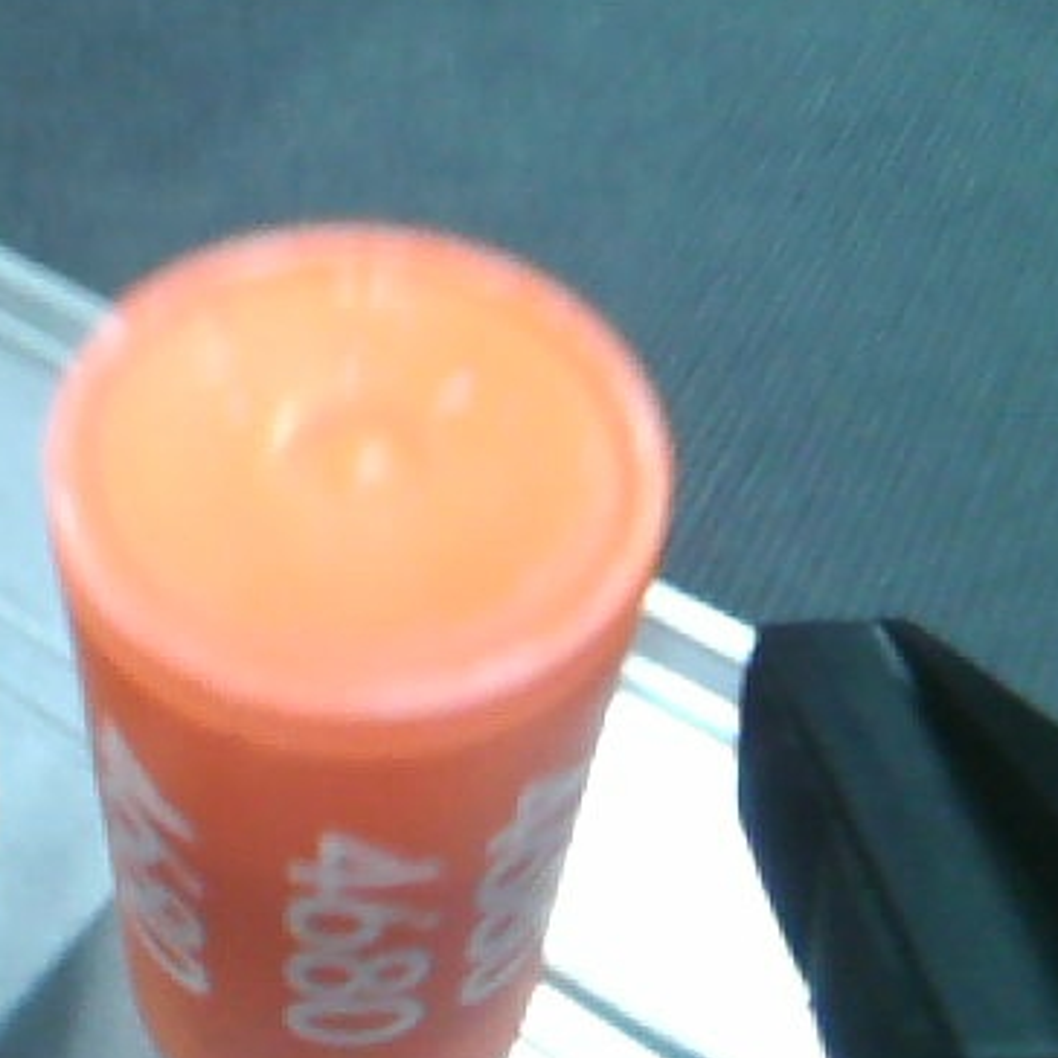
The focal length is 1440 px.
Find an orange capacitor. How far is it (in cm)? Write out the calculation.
Pixel: (361, 466)
Opposite edges: (79, 649), (626, 649)
Apparent span = 626 − 79 = 547 px
True span ≈ 3.6 cm
Depth = focal length × true span / apparent span = 1440 × 3.6 / 547 = 9.5 cm
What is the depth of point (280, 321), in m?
0.109
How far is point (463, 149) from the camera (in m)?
0.261
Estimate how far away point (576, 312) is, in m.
0.229
